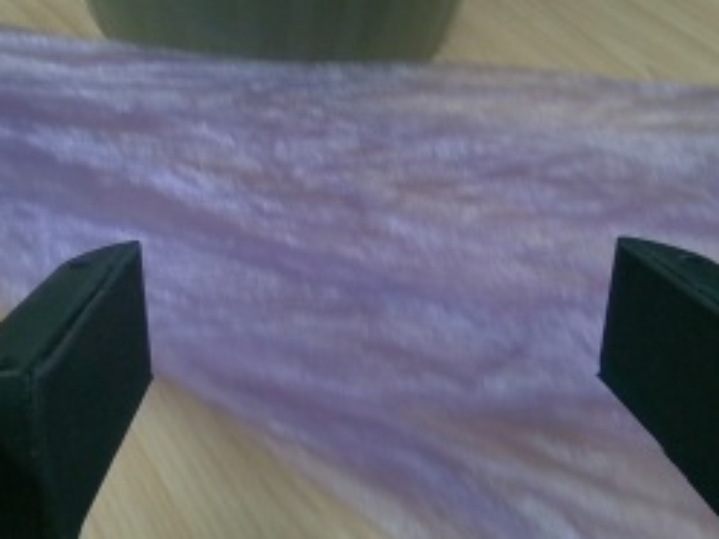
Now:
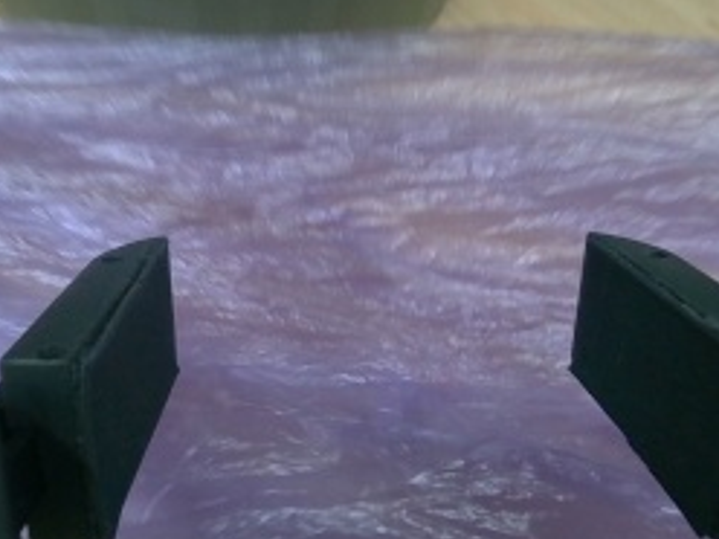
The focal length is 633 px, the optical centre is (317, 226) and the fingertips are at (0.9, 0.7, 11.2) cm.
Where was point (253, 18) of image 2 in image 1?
[299, 45]
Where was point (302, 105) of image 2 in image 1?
[327, 106]
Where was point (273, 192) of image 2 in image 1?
[307, 166]
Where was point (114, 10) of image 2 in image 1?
[207, 36]
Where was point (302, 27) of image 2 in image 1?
[330, 57]
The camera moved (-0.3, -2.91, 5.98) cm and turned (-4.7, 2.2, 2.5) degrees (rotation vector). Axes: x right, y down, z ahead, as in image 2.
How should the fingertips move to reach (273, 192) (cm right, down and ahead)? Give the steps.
Match in image 1: (307, 166)
Lens distortion: small
With the camera's turn undone = (307, 166) rotated by (4.7, -2.2, -2.5) degrees = (279, 114)
Parallax in y = 114 − 192 = -78 px
Pixels from centre = 114 − 226 = -112 px
Depth = (focal length × move down − pixels from centre × move ahead) / parallax = (633 × (-2.91) − (-112) × 5.98) / (-78) = (-1842.03 − (-669.76)) / (-78) = -1172.27 / (-78) = 15.0 cm
Right of the camera = (x − centre x) × depth / focal length = (273 − 317) × 15.0 / 633 = -1.0 cm
Down from the camera = (y − centre y) × depth / focal length = (192 − 226) × 15.0 / 633 = -0.8 cm
From the fingertips = (right, down, depth) − fingertips = (-1.0, -0.8, 15.0) − (0.9, 0.7, 11.2) = (-1.9, -1.5, 3.8) cm
Is that point where the fingertips would close? no
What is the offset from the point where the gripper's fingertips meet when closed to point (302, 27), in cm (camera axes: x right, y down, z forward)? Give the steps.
Match in image 1: (330, 57)
Lens distortion: small
With the camera's turn undone = (330, 57) rotated by (4.7, -2.2, -2.5) degrees = (297, 0)
Parallax in y = 0 − 27 = -27 px
Pixels from centre = 0 − 226 = -226 px
Depth = (focal length × move down − pixels from centre × move ahead) / parallax = (633 × (-2.91) − (-226) × 5.98) / (-27) = (-1842.03 − (-1351.48)) / (-27) = -490.55 / (-27) = 18.2 cm
Right of the camera = (x − centre x) × depth / focal length = (302 − 317) × 18.2 / 633 = -0.4 cm
Down from the camera = (y − centre y) × depth / focal length = (27 − 226) × 18.2 / 633 = -5.7 cm
From the fingertips = (right, down, depth) − fingertips = (-0.4, -5.7, 18.2) − (0.9, 0.7, 11.2) = (-1.3, -6.4, 7.0) cm
Is that point where the fingertips would close? no
